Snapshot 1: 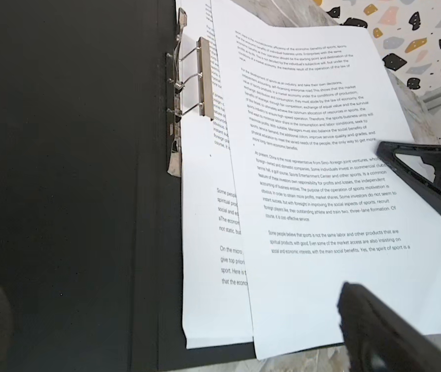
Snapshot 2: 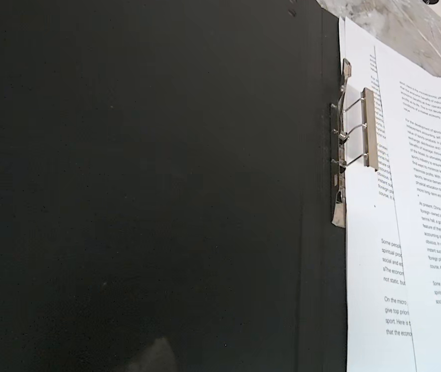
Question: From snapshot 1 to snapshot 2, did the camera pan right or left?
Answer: left

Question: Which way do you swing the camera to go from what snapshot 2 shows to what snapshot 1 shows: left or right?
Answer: right

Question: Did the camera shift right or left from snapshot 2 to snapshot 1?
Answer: right

